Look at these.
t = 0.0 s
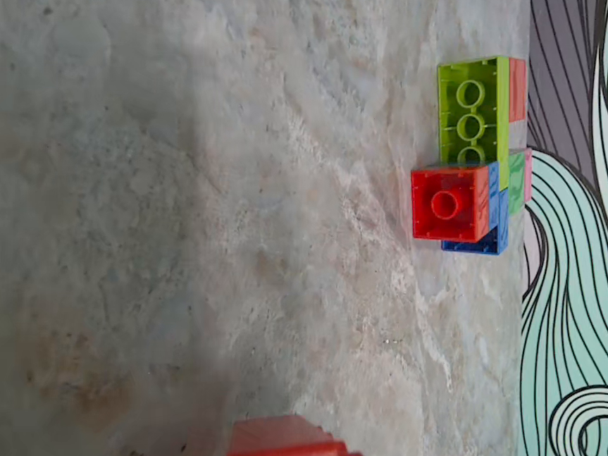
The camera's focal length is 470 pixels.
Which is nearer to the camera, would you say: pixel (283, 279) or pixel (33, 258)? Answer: Pixel (33, 258)
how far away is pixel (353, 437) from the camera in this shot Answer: 8.1 inches
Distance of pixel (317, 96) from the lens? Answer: 6.7 inches
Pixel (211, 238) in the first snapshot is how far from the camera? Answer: 5.2 inches
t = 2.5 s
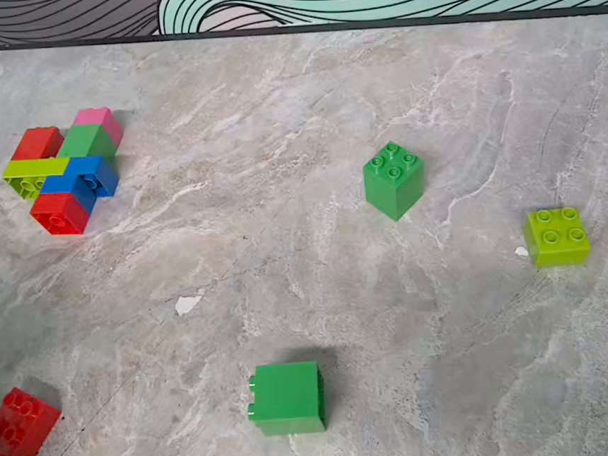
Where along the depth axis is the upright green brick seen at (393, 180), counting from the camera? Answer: 13.7 inches
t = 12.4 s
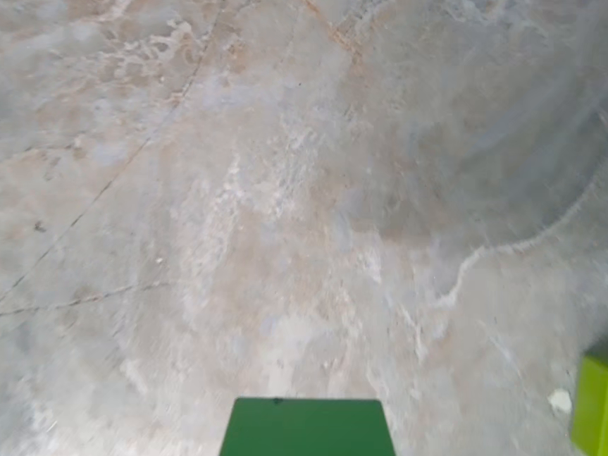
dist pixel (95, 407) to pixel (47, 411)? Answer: 0.8 inches
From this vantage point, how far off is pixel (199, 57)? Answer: 7.1 inches
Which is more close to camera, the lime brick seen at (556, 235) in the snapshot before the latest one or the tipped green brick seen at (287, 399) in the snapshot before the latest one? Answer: The tipped green brick
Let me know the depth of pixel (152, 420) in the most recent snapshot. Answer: 7.3 inches
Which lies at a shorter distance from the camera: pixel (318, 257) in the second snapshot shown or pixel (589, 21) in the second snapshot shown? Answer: Pixel (318, 257) in the second snapshot shown
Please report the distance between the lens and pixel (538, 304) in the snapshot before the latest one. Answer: 12.7 inches
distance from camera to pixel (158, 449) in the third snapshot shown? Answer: 7.3 inches
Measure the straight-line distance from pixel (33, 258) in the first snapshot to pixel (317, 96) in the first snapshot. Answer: 4.3 inches
